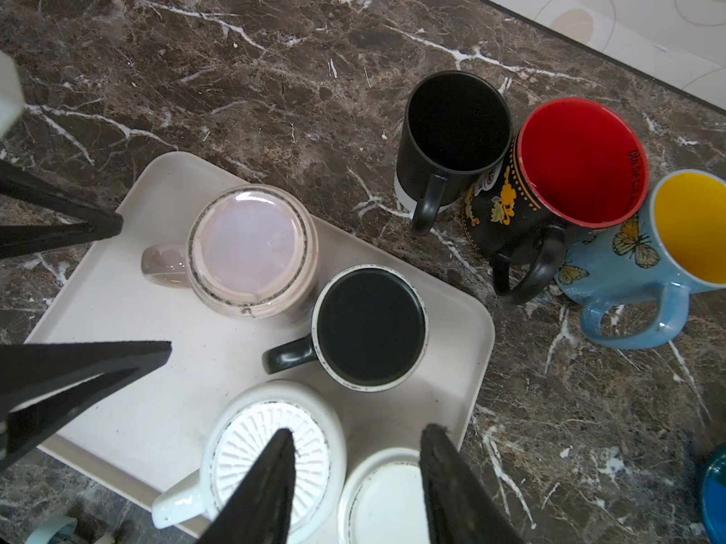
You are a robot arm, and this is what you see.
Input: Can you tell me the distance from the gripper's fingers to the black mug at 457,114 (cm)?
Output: Something like 27.5 cm.
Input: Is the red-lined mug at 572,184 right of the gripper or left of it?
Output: Right!
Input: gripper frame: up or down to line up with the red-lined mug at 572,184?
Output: Move the gripper up.
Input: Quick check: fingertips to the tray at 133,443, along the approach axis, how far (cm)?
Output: 11.0 cm or so.
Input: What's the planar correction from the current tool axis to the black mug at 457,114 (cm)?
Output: Go 9.4 cm to the right and 8.1 cm up.
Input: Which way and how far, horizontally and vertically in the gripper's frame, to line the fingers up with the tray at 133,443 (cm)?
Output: Aligning the claw with the tray at 133,443 in the gripper frame takes 19.1 cm to the left and 15.4 cm down.
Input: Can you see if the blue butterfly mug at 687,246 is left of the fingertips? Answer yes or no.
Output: no
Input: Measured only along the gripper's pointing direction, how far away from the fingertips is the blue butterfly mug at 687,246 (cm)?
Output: 17.8 cm in the pointing direction.
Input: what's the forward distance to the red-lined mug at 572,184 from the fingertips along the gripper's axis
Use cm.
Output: About 23.7 cm.
